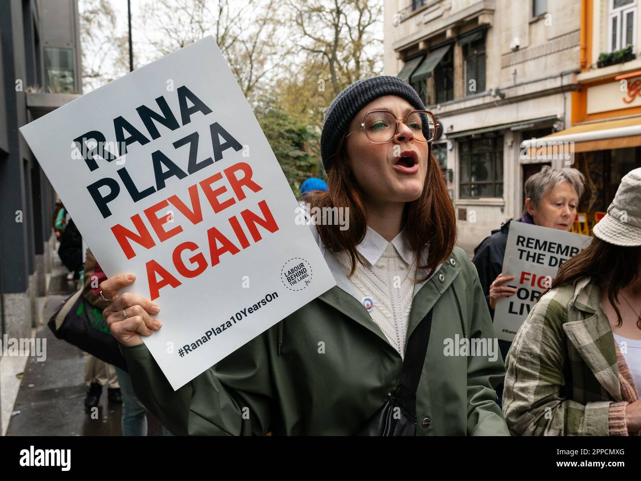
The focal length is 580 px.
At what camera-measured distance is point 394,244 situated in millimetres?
1870

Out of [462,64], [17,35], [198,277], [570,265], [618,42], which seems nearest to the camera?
[198,277]

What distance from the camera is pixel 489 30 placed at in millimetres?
21109

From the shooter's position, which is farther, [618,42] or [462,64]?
[462,64]

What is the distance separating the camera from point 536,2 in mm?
18638

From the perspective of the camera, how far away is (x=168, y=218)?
5.05ft

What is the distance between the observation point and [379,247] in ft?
6.03

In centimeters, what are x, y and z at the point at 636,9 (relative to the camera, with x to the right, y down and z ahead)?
(783, -571, 1432)

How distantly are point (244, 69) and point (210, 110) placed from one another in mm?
21771

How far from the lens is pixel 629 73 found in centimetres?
1450

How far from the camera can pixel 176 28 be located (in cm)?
2061

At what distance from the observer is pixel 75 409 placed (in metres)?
5.41

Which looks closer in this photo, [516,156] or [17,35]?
[17,35]

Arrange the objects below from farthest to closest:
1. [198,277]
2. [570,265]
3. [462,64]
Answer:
[462,64] → [570,265] → [198,277]

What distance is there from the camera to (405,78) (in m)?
25.4

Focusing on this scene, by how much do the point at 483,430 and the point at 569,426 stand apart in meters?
0.36

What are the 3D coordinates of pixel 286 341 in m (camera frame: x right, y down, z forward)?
(-0.10, 0.28, 1.62)

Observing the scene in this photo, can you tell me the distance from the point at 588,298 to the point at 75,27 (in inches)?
614

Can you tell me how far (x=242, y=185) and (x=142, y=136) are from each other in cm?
29

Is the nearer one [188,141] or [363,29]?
[188,141]

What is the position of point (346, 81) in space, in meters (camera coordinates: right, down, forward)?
(1.15, -6.88, 25.12)

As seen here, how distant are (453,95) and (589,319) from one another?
23130 mm

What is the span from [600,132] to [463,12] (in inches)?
411
